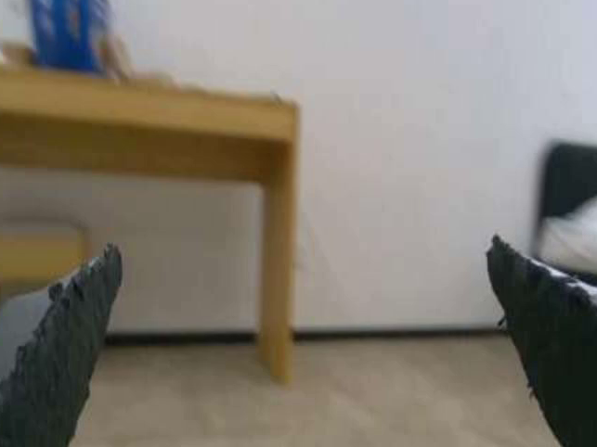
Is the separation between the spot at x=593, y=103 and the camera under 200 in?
yes

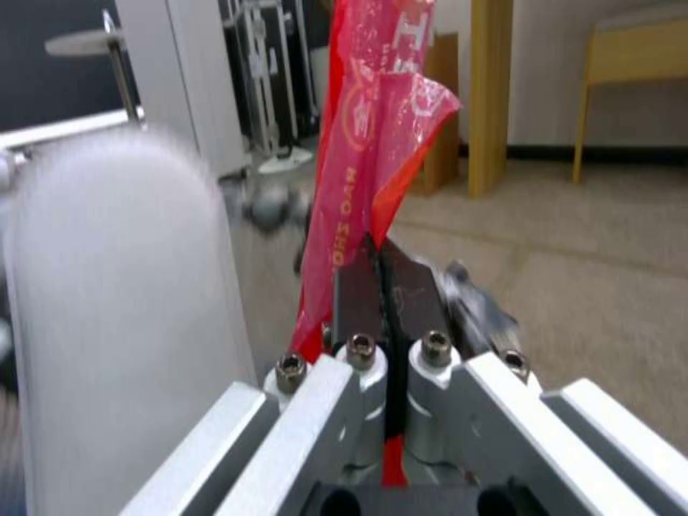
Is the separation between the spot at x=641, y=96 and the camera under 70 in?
yes

